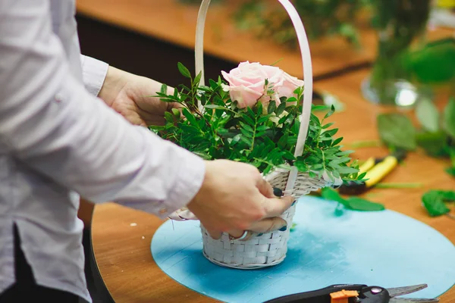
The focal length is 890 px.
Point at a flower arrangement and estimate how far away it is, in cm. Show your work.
Pixel: (253, 122)
Opposite edges: (158, 93), (362, 175)
Span in pixels = √((362 - 158)² + (175 - 93)²) = 220 px
Actual span ≈ 30.0 cm
Depth = focal length × actual span / span in pixels = 890 × 30.0 / 220 = 121.4 cm
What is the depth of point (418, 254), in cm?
131.8
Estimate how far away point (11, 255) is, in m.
1.018
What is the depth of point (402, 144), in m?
1.680
